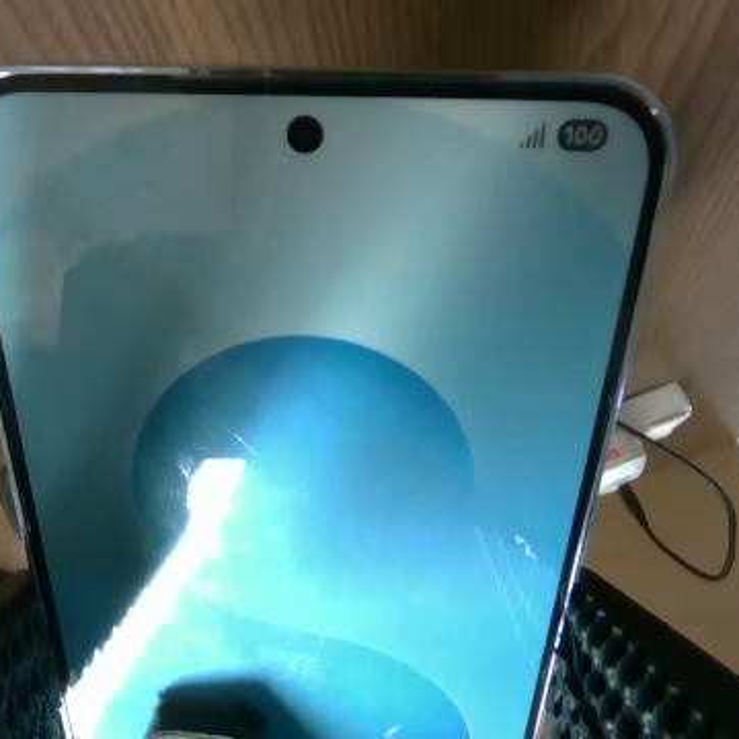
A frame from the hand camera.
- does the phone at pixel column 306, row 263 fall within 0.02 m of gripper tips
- No.
